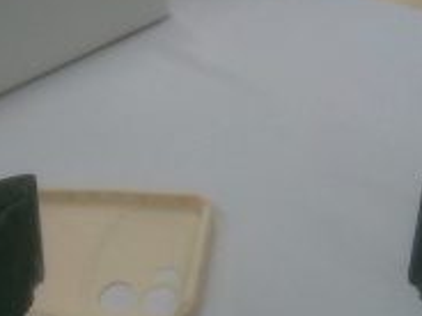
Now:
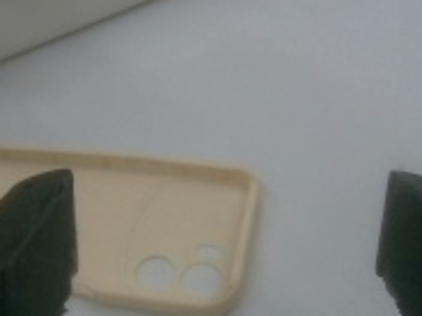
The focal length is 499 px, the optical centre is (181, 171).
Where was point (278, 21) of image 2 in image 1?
[231, 55]
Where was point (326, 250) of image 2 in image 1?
[276, 265]
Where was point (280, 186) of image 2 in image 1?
[233, 208]
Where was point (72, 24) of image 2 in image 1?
[37, 69]
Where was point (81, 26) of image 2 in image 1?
[46, 70]
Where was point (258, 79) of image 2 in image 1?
[212, 109]
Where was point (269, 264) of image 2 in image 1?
[223, 281]
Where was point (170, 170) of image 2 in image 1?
[130, 200]
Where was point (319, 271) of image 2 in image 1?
[270, 284]
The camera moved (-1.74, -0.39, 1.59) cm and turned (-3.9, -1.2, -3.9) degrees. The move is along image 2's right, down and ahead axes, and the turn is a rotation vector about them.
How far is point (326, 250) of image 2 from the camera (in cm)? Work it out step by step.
Match in image 1: (276, 265)
Lens distortion: small
With the camera's turn undone = (276, 265) rotated by (3.9, 1.2, 3.9) degrees = (280, 237)
Parallax in x = 280 - 326 = -46 px
Pixels from centre = 280 - 181 = 99 px
Depth = (focal length * move right - pixels from centre * move ahead) / parallax = (499 * (-1.74) - 99 * 1.59) / (-46) = (-868.26 - 157.41) / (-46) = -1025.67 / (-46) = 22.3 cm
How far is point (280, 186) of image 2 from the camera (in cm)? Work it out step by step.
Match in image 1: (233, 208)
Lens distortion: small
With the camera's turn undone = (233, 208) rotated by (3.9, 1.2, 3.9) degrees = (242, 178)
Parallax in x = 242 - 280 = -38 px
Pixels from centre = 242 - 181 = 61 px
Depth = (focal length * move right - pixels from centre * move ahead) / parallax = (499 * (-1.74) - 61 * 1.59) / (-38) = (-868.26 - 96.99) / (-38) = -965.25 / (-38) = 25.4 cm
